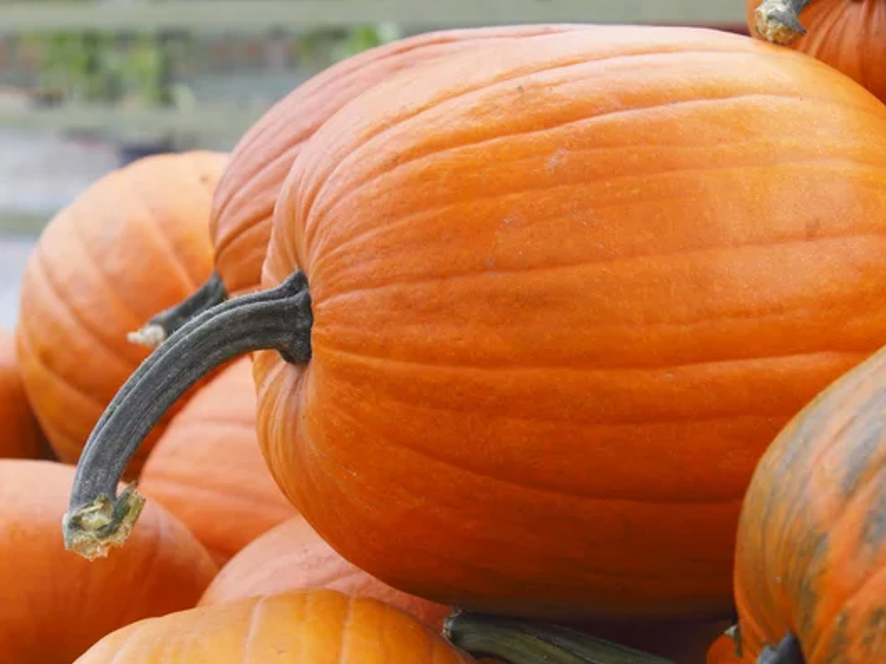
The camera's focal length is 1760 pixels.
Input: which one closer to camera, the point at <760, 565> or the curved pumpkin stem at <166, 388>?
Output: the point at <760, 565>
Input: Work out how far the large orange pumpkin at <562, 316> is from the camera's viewpoint. (Unit: inches)
Output: approximately 30.9 inches
Input: What's the range from the camera to the point at <663, 356>? (Unit: inches)
Output: approximately 30.7 inches
Input: Measure how far the curved pumpkin stem at <166, 388> and the large orange pumpkin at <562, 316> are from each other. (Unit: inches)
Output: approximately 8.3 inches
Input: Tell me the distance between the camera and the point at <680, 284>. (Unit: inches)
Output: approximately 30.7 inches
Input: What distance separates the point at <381, 518> from the camera? (Unit: inches)
Output: approximately 32.9 inches
Input: Measure the straight-line distance from the point at <680, 284> to the point at <381, 518>. (Unit: inches)
Output: approximately 7.2 inches
